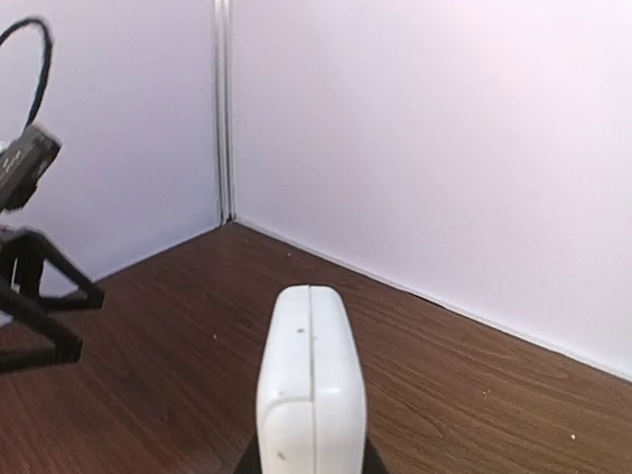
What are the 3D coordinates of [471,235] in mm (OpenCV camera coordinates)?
(249, -2, 577)

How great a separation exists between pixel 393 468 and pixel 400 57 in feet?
1.86

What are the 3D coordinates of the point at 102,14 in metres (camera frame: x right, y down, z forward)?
(-0.365, -0.385, 0.504)

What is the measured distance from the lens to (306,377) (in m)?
0.07

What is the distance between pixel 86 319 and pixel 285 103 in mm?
532

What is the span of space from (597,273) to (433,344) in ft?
0.91

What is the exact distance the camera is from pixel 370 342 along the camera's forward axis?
0.53 m

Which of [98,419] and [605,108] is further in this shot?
[605,108]

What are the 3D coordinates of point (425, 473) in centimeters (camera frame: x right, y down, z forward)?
(11.7, 25.0, 33.9)

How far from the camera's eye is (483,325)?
570mm

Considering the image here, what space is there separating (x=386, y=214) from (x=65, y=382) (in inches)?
22.41

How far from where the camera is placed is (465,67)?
0.49 m

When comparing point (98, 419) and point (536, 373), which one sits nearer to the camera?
point (98, 419)

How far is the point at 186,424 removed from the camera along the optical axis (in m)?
0.38

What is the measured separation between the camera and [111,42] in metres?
0.54

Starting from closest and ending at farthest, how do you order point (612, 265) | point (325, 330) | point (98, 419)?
point (325, 330), point (98, 419), point (612, 265)

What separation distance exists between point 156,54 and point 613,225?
82.2cm

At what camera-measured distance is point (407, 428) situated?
394 millimetres

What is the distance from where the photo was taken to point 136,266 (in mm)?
657

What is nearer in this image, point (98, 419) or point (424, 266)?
point (98, 419)

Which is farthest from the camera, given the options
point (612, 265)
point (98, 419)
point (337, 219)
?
point (337, 219)

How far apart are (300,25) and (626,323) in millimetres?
754

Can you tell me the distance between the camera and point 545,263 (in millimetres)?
512
